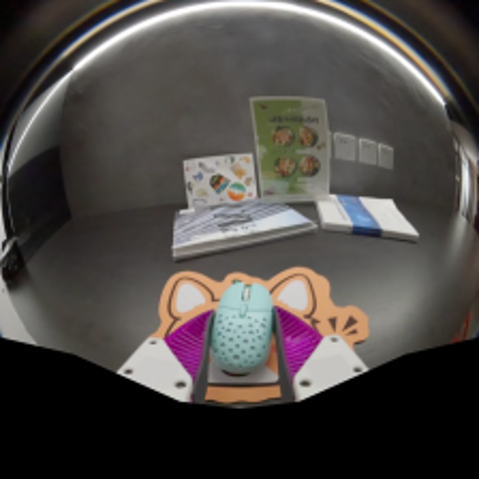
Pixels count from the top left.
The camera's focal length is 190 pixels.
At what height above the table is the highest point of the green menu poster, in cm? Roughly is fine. Its top is 30 cm up.
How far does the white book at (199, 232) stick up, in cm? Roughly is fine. I'd say 2 cm.
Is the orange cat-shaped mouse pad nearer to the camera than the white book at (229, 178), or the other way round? the orange cat-shaped mouse pad
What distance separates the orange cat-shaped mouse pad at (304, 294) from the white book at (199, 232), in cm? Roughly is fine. Just about 25 cm.
